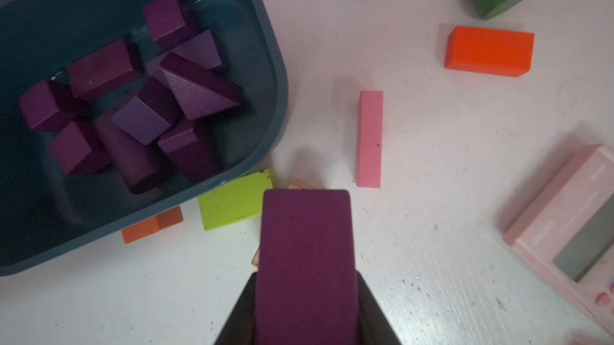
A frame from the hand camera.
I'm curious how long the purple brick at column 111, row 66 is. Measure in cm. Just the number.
6.4
